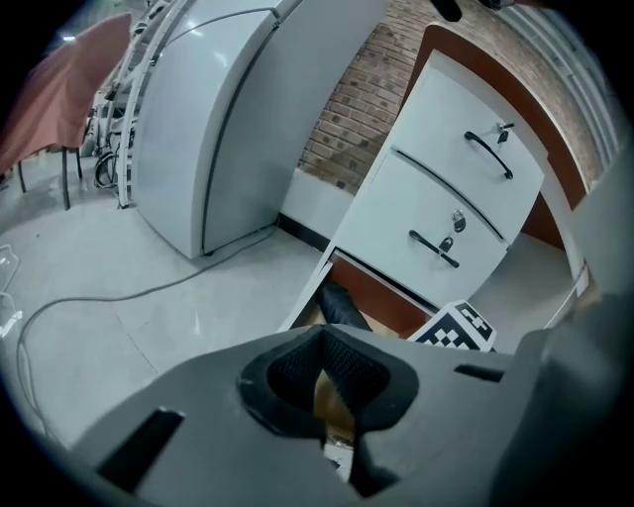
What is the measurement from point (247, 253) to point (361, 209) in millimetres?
478

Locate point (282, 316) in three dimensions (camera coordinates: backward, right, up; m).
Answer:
(-0.423, -0.107, -0.193)

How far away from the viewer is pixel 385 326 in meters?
0.371

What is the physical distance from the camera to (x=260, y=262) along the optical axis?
0.552 m

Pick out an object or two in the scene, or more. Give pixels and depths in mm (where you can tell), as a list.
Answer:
- drawer (381, 298): 318 mm
- grey cabinet (199, 120)
- umbrella (337, 302): 285 mm

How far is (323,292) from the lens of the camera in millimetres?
309

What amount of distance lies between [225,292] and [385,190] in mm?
464

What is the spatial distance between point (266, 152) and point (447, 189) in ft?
1.691

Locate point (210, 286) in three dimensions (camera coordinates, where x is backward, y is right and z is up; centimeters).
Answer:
(-37.2, -31.1, -9.9)

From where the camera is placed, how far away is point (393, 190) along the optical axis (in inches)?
8.26

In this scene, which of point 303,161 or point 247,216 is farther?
point 303,161

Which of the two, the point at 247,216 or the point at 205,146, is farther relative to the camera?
the point at 247,216

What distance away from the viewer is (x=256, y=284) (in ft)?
1.529

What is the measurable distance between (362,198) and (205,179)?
347 millimetres

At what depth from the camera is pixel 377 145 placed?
0.610 meters

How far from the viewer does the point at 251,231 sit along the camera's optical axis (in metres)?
0.638

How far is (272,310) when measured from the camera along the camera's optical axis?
42.3 cm

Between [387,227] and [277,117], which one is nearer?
[387,227]
